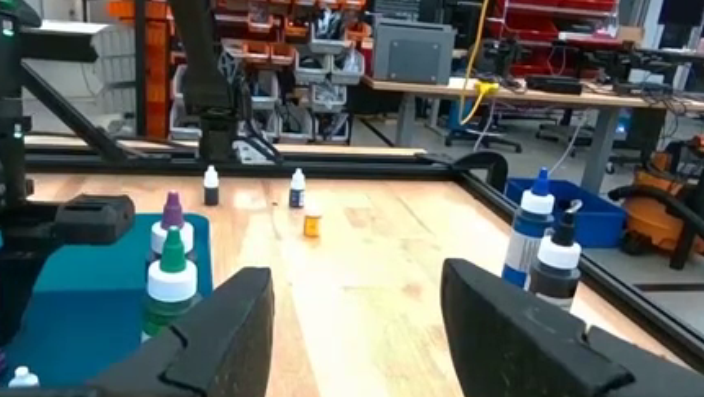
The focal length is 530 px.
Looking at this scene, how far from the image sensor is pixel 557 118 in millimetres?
4615

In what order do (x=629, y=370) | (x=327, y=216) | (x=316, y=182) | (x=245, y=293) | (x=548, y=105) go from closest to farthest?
(x=629, y=370) → (x=245, y=293) → (x=327, y=216) → (x=316, y=182) → (x=548, y=105)

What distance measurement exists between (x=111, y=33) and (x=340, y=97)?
1200mm

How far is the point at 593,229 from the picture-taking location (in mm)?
2740

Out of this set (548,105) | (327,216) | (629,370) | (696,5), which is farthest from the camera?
(696,5)

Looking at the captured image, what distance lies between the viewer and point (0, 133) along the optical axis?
0.911ft

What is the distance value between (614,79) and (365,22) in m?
1.847

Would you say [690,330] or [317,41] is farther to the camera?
[317,41]

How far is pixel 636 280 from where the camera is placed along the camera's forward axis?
8.293ft

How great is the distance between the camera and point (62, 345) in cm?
36.4

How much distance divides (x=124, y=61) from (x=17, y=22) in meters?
2.535

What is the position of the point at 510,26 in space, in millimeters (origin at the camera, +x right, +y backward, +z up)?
(1043, -3588, 1141)

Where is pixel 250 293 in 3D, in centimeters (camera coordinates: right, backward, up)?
(-1.7, -8.5, -1.5)

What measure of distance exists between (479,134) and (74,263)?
3.243m

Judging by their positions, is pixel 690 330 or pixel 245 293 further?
pixel 690 330

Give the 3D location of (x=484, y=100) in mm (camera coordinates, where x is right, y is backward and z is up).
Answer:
(576, -2382, 433)

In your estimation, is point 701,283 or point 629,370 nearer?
point 629,370

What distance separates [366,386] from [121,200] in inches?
8.07

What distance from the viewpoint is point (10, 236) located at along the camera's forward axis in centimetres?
28.4

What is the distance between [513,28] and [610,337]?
3.856 meters

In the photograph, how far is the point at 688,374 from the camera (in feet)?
0.213

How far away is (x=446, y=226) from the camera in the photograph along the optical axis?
0.664 meters

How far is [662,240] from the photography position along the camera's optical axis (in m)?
2.680
